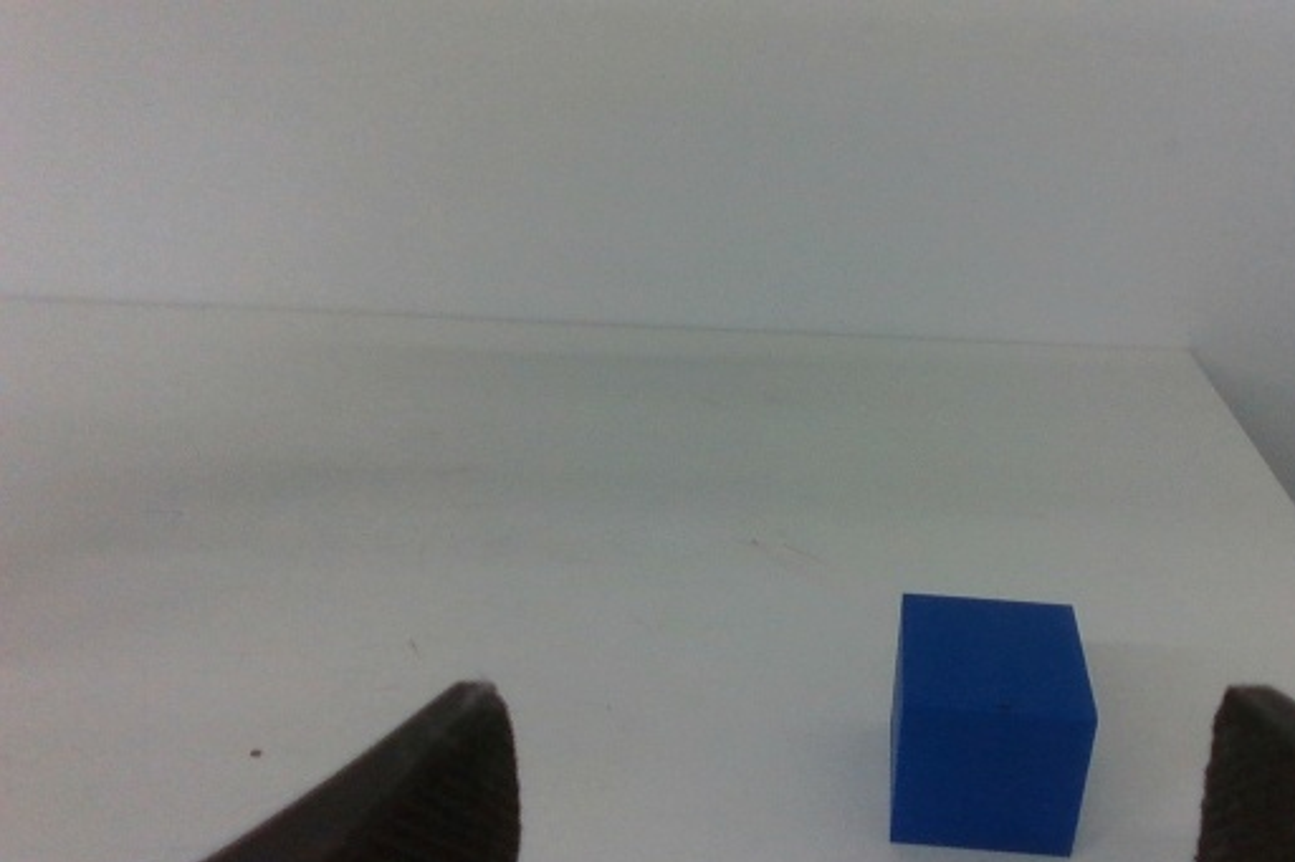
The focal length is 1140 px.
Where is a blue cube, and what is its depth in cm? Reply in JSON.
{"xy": [995, 716], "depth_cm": 28.5}
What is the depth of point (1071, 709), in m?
0.286
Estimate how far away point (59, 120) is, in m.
0.607
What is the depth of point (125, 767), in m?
0.331
